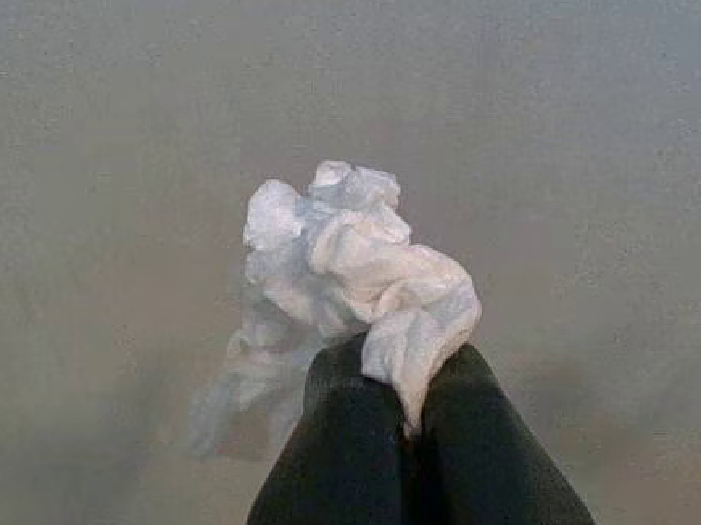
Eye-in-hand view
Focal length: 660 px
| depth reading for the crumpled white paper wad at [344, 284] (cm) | 9.2 |
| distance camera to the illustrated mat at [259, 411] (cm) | illustrated mat not visible |
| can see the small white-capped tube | false |
